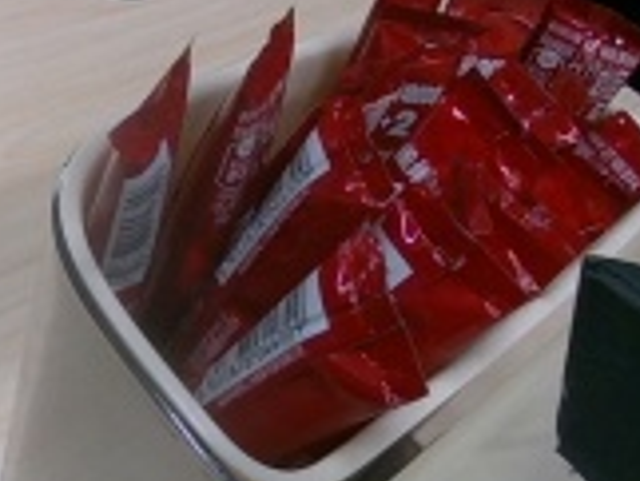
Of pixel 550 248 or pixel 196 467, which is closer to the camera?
pixel 196 467

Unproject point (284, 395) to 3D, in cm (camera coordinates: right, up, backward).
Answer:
(-0.6, -2.4, -13.6)

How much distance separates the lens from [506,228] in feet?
0.580

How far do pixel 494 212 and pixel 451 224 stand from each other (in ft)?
0.097

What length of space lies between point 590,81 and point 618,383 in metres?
0.148

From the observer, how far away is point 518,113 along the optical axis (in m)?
0.198

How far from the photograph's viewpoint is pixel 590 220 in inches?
8.30

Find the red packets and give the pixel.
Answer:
(379, 224)

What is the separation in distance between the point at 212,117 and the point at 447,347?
6.0 cm

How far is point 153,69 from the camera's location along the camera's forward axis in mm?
404

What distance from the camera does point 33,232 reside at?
308 millimetres

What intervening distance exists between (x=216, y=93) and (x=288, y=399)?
0.062 m

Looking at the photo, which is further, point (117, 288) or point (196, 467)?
point (117, 288)

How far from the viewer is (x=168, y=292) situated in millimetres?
178

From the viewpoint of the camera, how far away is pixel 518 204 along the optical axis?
17.7cm

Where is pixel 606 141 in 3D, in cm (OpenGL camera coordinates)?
(6.8, 2.4, -22.5)

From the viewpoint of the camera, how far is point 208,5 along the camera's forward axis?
18.13 inches

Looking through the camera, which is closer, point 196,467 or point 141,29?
point 196,467
